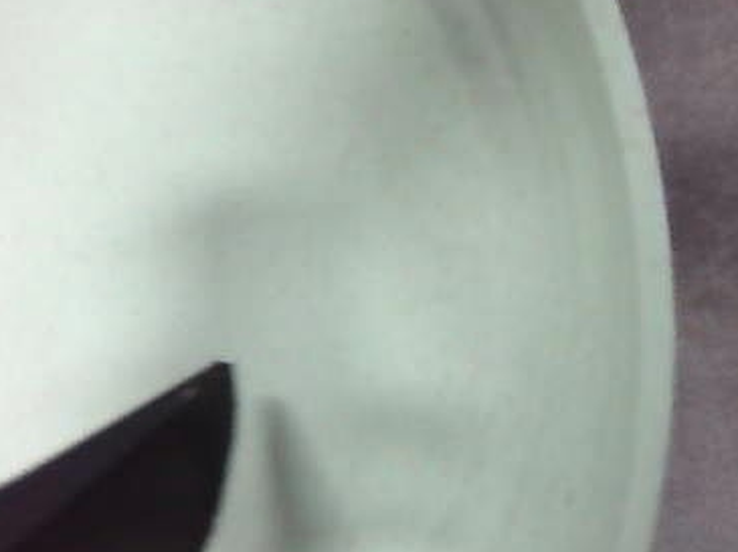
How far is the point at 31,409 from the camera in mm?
159

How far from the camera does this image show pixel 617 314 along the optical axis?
103 millimetres

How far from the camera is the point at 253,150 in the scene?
146 millimetres

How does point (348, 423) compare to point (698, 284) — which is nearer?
point (348, 423)

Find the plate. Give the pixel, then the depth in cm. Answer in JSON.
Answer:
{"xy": [239, 164], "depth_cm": 14.7}

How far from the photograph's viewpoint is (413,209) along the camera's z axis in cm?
13.5

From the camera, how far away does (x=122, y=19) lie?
15.1cm

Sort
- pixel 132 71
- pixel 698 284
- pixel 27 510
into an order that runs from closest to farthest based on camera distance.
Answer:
pixel 27 510, pixel 132 71, pixel 698 284

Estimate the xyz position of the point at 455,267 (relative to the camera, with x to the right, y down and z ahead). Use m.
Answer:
(0.012, -0.001, 0.131)

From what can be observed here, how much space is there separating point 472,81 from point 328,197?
3.0 cm

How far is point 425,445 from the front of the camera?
13.5cm

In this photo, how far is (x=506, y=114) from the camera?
0.12 meters

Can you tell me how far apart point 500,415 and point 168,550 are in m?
0.04

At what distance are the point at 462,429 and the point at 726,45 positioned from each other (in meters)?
0.20

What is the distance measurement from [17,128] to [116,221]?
0.075 feet

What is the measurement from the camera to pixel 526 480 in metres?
0.12

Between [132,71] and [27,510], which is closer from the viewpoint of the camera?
[27,510]

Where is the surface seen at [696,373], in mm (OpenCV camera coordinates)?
(114, 34, 312)
